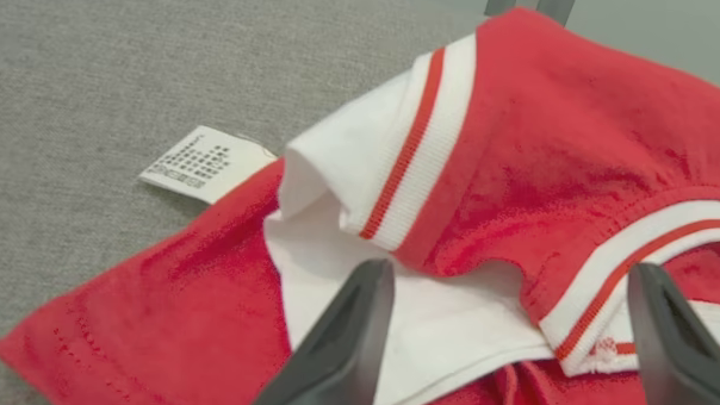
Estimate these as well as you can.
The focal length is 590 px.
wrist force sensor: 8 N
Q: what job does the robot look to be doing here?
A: probably folding or handling clothing
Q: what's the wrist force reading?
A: 8 N
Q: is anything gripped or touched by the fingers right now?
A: The fingers are open with nothing clearly gripped, though they're over the red and white cloth.
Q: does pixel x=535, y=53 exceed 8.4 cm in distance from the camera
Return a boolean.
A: True
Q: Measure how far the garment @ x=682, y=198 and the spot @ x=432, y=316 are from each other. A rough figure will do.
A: Roughly 9 cm.
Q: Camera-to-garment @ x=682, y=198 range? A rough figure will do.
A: Roughly 17 cm.
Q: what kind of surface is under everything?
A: It's a grey, fabric-like surface.
